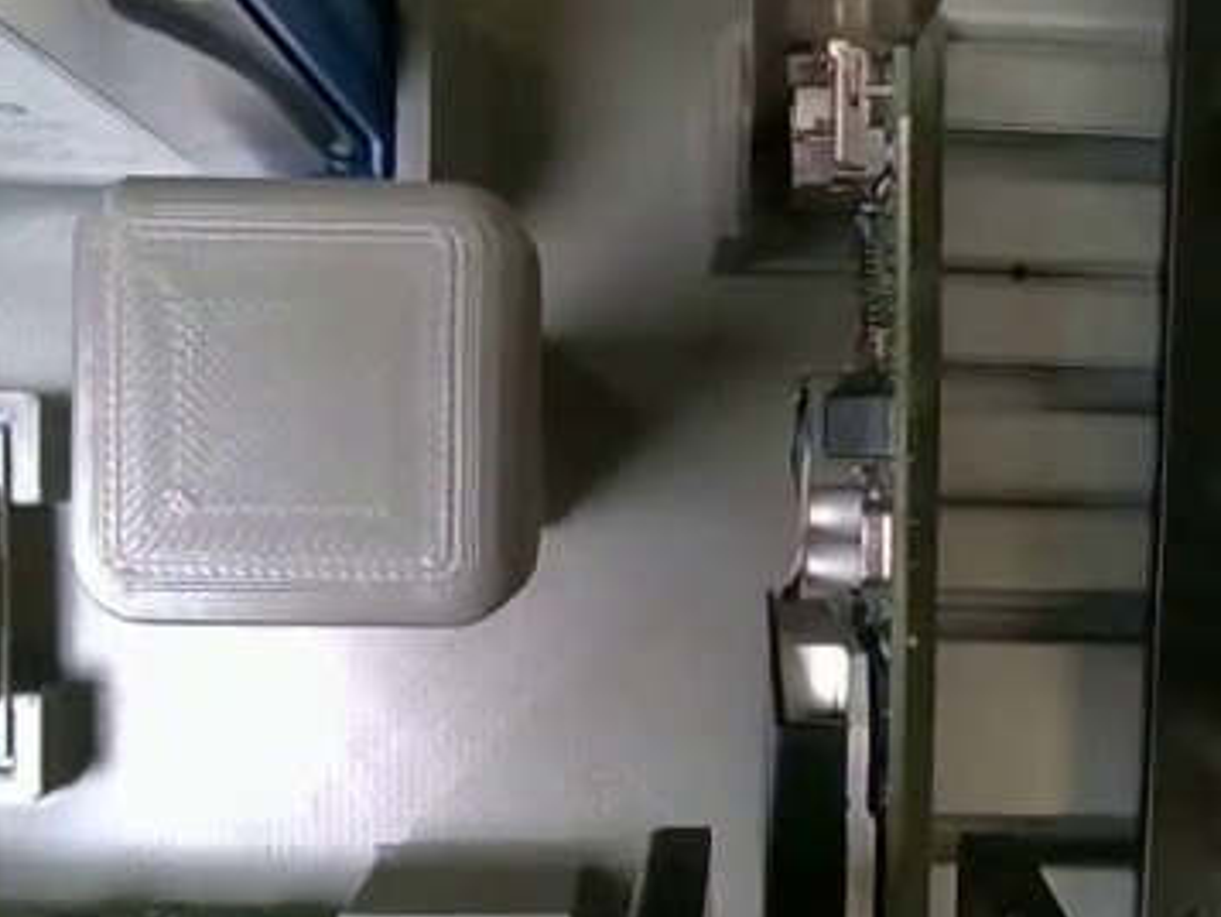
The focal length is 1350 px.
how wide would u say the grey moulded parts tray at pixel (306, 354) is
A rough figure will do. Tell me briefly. 3 centimeters or so.
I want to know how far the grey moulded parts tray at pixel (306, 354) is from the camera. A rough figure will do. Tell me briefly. About 8 centimeters.
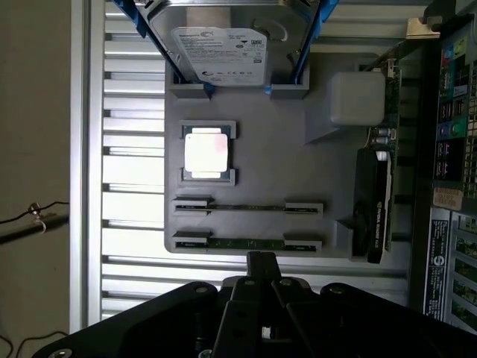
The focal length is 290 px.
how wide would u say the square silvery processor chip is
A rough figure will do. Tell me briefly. 4 centimeters or so.
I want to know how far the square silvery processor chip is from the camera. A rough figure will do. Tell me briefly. About 29 centimeters.
